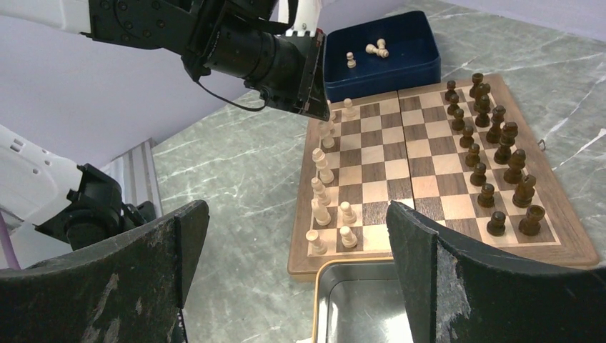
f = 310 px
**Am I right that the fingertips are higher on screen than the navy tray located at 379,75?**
no

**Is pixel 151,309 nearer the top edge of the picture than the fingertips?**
no

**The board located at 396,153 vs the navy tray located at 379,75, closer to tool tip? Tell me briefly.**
the board

